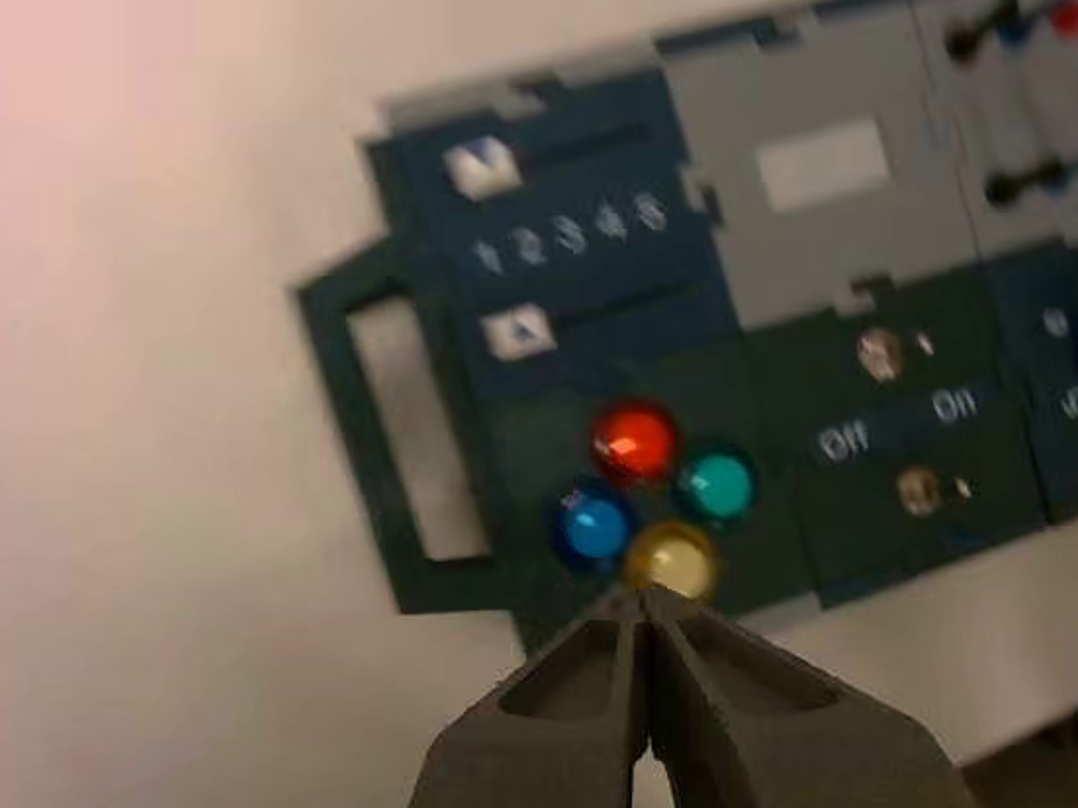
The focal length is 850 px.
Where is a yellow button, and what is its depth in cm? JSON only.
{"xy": [672, 558], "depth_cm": 30.0}
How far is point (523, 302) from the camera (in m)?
0.294
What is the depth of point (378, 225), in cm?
36.5
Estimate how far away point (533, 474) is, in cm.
29.7
